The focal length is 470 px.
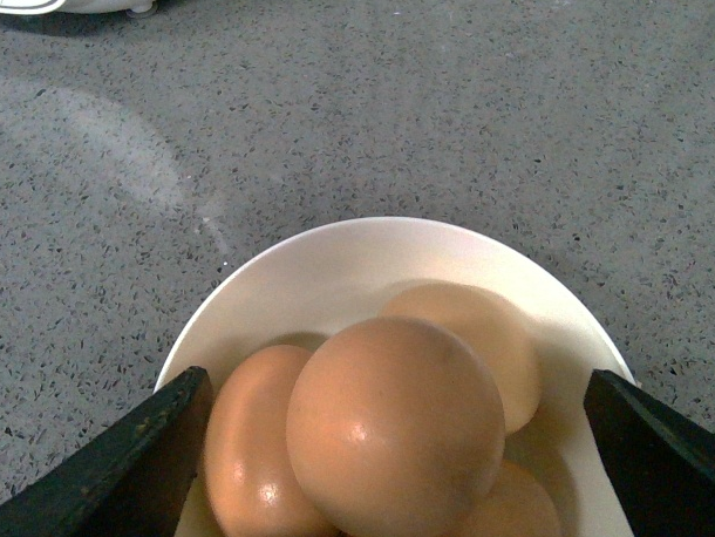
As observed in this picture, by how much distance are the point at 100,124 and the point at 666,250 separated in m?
0.260

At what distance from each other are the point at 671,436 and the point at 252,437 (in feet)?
0.278

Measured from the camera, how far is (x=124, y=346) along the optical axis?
167 millimetres

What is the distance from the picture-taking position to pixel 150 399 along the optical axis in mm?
83

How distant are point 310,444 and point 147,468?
2.7 cm

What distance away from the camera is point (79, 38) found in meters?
0.266

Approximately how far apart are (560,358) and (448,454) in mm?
61

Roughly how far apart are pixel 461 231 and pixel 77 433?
0.458 ft

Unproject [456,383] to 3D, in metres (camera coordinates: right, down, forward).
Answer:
(0.017, 0.020, 0.081)

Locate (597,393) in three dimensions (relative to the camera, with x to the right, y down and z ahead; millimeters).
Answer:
(50, 26, 97)

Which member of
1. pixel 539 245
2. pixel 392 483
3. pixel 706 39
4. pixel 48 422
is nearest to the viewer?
pixel 392 483

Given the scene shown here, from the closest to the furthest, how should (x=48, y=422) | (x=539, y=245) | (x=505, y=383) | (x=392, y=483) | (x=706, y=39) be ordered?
(x=392, y=483) < (x=505, y=383) < (x=48, y=422) < (x=539, y=245) < (x=706, y=39)

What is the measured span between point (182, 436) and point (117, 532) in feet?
0.064

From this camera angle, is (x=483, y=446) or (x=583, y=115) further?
(x=583, y=115)

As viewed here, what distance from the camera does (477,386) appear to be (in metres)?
0.083

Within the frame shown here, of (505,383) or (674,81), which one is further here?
(674,81)

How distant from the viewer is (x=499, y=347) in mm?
119

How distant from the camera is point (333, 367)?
0.278 ft

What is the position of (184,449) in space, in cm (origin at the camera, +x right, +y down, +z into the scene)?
(-3.2, 3.4, 8.5)

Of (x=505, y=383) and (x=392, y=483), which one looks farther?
(x=505, y=383)

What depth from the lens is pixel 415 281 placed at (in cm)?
13.8

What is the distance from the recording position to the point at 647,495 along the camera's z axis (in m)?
0.082

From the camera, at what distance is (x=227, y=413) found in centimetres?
11.5
